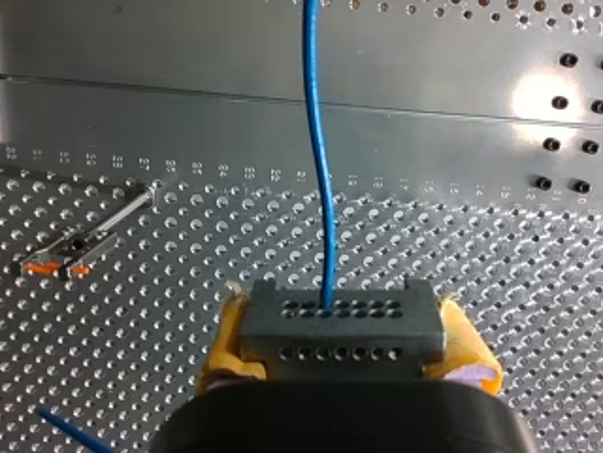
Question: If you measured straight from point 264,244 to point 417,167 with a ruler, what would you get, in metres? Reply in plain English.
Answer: It comes to 0.135 m.

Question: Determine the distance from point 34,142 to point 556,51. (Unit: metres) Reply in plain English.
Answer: I get 0.390 m.

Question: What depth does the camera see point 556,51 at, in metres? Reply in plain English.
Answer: Approximately 0.405 m.

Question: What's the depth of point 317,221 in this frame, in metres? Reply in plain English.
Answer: Depth: 0.450 m.

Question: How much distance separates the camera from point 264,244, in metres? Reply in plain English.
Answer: 0.457 m from the camera.

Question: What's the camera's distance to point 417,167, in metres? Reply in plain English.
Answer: The depth is 0.433 m.

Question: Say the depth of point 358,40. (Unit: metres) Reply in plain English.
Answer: Estimated at 0.409 m.

